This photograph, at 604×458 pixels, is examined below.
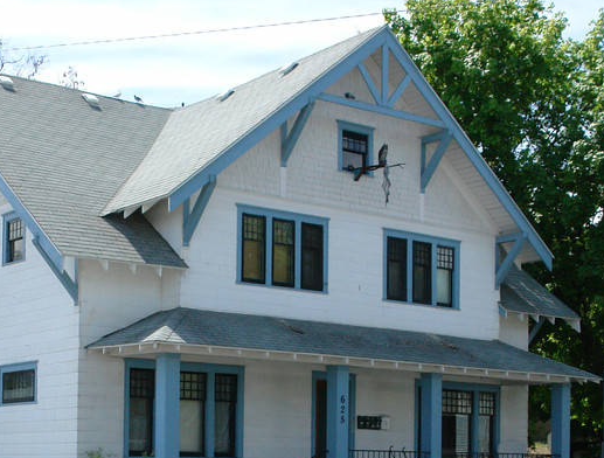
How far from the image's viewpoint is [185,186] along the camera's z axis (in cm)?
2139

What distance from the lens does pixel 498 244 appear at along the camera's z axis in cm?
2826

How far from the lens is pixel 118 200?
23.1m

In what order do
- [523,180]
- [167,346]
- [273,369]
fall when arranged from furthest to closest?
[523,180] → [273,369] → [167,346]

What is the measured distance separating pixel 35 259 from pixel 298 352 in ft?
18.0

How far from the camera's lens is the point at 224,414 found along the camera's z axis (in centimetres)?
2288

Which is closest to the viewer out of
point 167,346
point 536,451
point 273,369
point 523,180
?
point 167,346

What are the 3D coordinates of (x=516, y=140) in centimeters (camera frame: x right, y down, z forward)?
(584, -239, 3277)

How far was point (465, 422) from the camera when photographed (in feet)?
88.9

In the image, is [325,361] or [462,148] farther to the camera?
[462,148]

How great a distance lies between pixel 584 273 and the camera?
30159 millimetres

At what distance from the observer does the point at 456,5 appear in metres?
34.5

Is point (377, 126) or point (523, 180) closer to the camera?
point (377, 126)

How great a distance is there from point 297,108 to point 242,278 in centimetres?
352

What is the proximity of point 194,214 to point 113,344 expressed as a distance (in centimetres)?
311

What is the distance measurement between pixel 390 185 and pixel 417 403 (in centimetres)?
485

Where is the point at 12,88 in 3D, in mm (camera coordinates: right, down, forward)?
(-6637, -3235, 26716)

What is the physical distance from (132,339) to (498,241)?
10.9 meters

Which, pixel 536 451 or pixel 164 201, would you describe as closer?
pixel 164 201

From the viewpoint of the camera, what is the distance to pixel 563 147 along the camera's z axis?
107ft

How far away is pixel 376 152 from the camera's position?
26.0 m

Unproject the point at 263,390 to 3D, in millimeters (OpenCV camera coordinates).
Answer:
(-767, 3230, 23394)

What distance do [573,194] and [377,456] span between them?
1054cm
